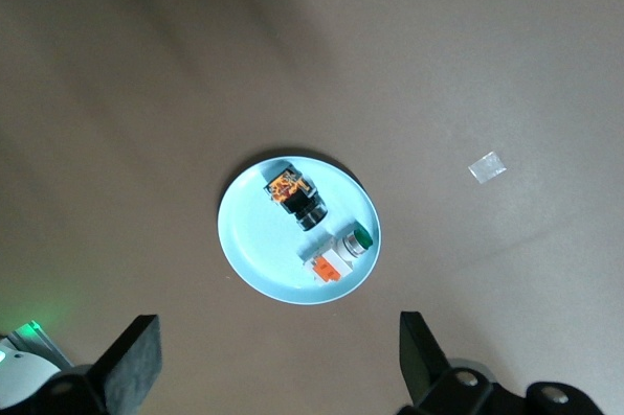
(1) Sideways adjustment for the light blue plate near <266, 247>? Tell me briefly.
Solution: Around 0.040m to the left.
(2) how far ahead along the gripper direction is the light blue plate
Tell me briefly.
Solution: Around 0.312m to go.
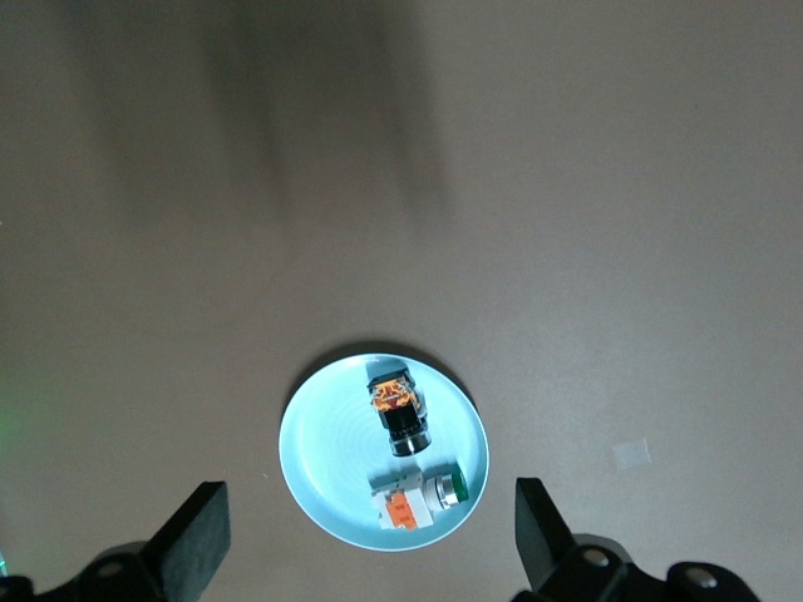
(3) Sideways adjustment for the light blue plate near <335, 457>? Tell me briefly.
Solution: Around 0.054m to the left.
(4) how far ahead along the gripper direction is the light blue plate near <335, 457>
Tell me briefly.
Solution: Around 0.269m to go.
